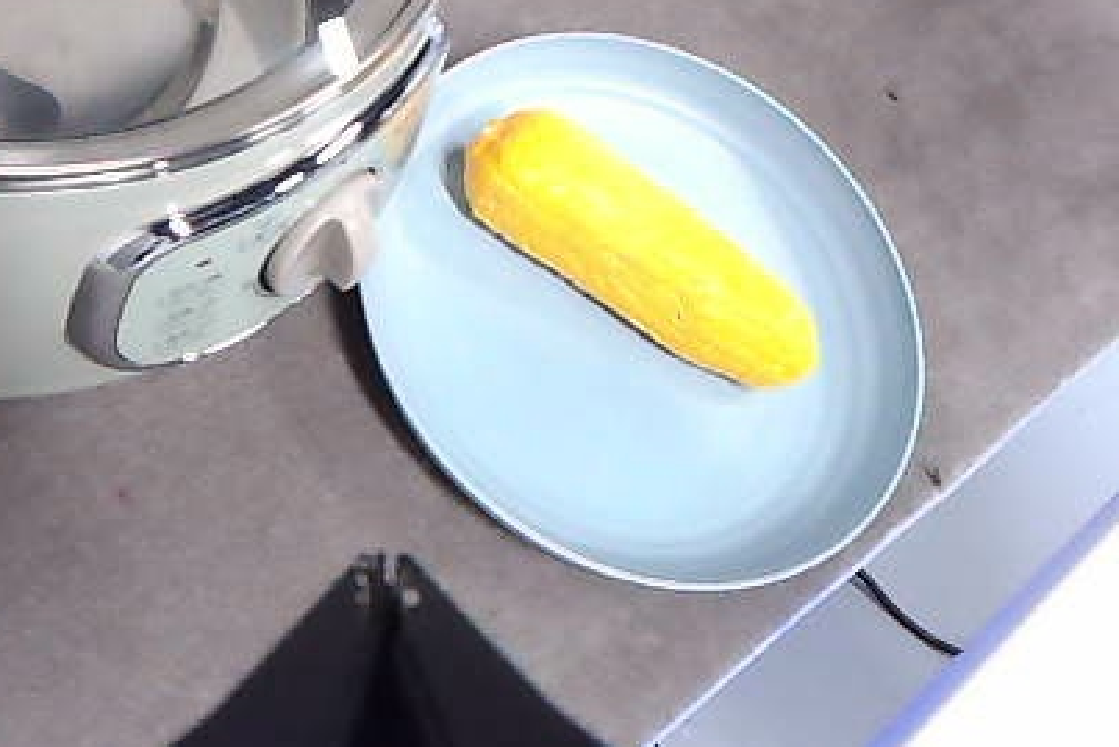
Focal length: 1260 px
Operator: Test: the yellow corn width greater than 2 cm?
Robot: Yes
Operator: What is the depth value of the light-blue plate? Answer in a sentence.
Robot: The scene depth at the light-blue plate is 40 cm.
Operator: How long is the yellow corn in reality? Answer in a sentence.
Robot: The estimate for the length of the yellow corn is 13 cm.
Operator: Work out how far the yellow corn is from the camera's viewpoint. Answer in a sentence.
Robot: The camera sees the yellow corn at a depth of 41 cm.
